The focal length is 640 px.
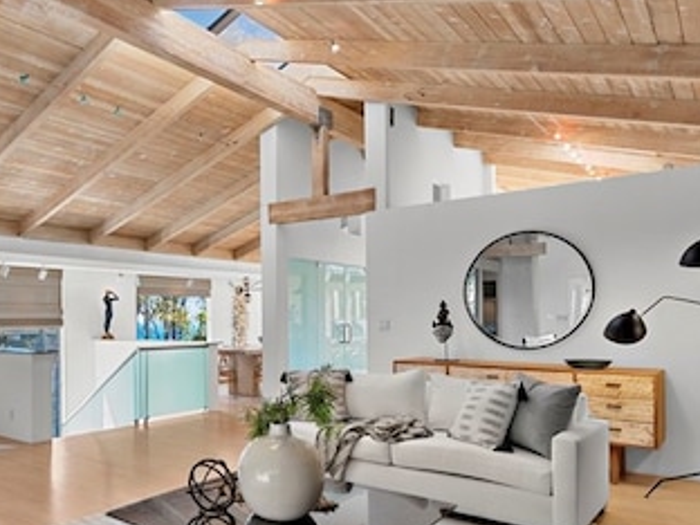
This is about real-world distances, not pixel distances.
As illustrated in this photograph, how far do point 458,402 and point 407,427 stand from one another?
1.29 ft

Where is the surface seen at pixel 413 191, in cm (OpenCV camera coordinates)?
(65, -78, 789)

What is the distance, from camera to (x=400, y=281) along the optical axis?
270 inches

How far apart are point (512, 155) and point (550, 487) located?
6.43 meters

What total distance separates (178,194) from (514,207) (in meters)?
5.10

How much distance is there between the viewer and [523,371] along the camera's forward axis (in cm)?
567

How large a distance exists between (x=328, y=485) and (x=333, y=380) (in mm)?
1557

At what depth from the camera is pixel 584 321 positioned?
592 cm

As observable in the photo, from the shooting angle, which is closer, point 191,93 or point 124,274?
point 191,93

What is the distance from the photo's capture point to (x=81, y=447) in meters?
5.70

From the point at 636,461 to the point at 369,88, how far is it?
13.9ft

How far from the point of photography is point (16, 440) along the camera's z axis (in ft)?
19.1

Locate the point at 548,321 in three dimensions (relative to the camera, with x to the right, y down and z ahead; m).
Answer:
(1.65, 0.55, 6.07)

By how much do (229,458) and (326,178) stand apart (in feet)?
12.0

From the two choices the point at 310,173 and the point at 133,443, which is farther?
the point at 310,173

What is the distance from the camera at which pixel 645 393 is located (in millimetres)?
5170

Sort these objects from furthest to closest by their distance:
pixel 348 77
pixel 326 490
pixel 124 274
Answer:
pixel 124 274 > pixel 348 77 > pixel 326 490

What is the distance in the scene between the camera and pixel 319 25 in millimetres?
5589

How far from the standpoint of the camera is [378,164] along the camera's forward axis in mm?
7409

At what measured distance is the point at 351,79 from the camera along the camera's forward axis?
23.3 feet

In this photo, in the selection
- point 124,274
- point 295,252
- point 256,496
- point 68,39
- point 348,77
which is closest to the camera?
point 256,496

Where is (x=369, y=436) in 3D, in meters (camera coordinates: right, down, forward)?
(0.10, 1.15, 4.24)

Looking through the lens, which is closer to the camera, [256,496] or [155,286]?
[256,496]
